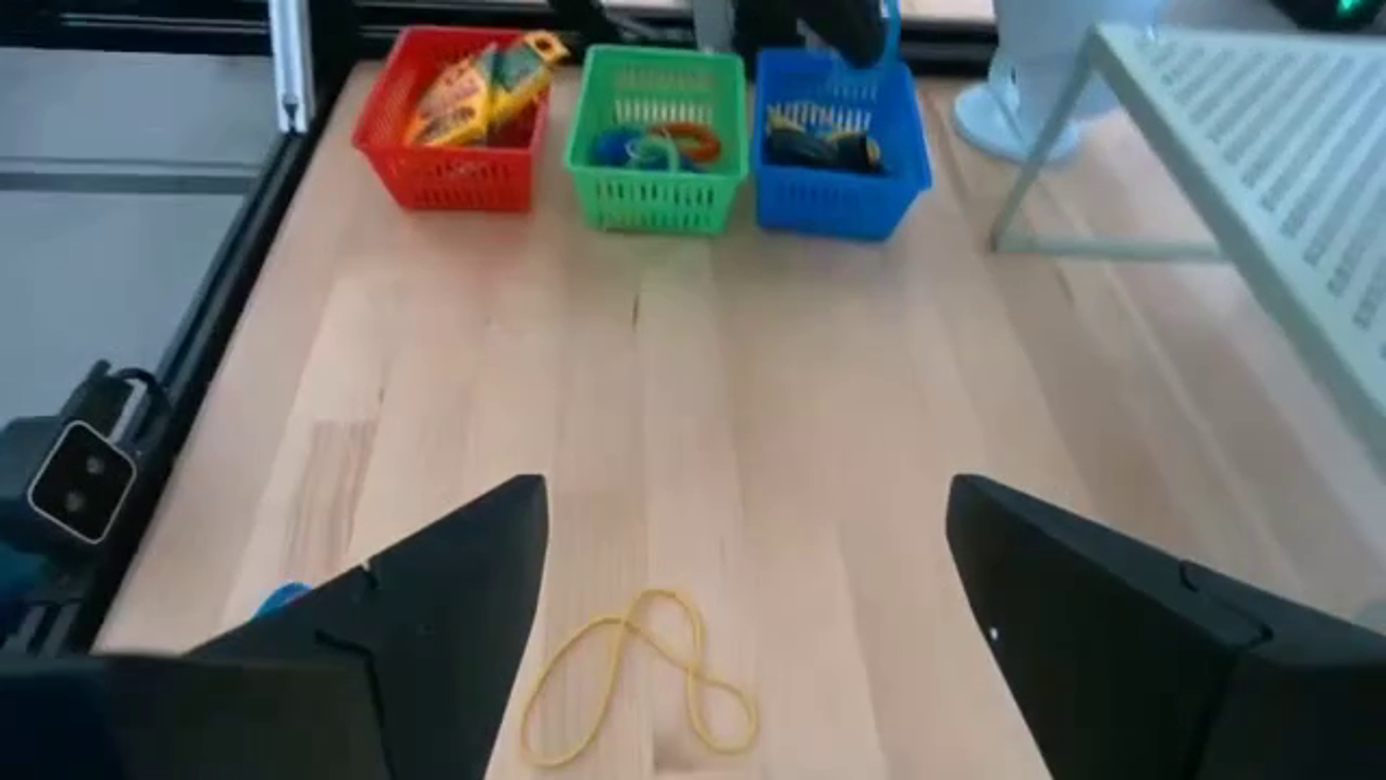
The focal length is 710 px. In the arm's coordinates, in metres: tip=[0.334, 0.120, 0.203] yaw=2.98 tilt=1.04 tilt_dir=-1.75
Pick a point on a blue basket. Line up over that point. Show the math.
Blue basket: pixel (839, 204)
Going straight down, the gripper lands at: (695, 776)
Offset right in the picture ≈ 0.091 m
Offset up in the picture ≈ 0.325 m
Picture right, in the arm's axes = (cos(yaw), sin(yaw)) = (cos(2.98), sin(2.98)) = (-0.987, 0.161)
Picture up, in the arm's axes = (-sin(yaw), cos(yaw)) = (-0.161, -0.987)
Move = offset right * picture right + offset up * picture up = 0.091 * (-0.987, 0.161) + 0.325 * (-0.161, -0.987) = (-0.142, -0.306) m
Target = tip + move = (0.334, 0.120) + (-0.142, -0.306) = (0.192, -0.186) m
Distance to move = sqrt((-0.142)^2 + (-0.306)^2) = 0.337 m
Lined up before moving (within 0.02 m)? 0.337 >= 0.02, so no
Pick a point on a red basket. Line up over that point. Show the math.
Red basket: pixel (449, 176)
Going straight down, the gripper lands at: (695, 776)
Offset right in the picture ≈ -0.163 m
Offset up in the picture ≈ 0.333 m
Picture right, in the arm's axes = (cos(yaw), sin(yaw)) = (cos(2.98), sin(2.98)) = (-0.987, 0.161)
Picture up, in the arm's axes = (-sin(yaw), cos(yaw)) = (-0.161, -0.987)
Move = offset right * picture right + offset up * picture up = -0.163 * (-0.987, 0.161) + 0.333 * (-0.161, -0.987) = (0.107, -0.355) m
Target = tip + move = (0.334, 0.120) + (0.107, -0.355) = (0.441, -0.235) m
Distance to move = sqrt(0.107^2 + (-0.355)^2) = 0.371 m
Lined up before moving (within 0.02 m)? 0.371 >= 0.02, so no
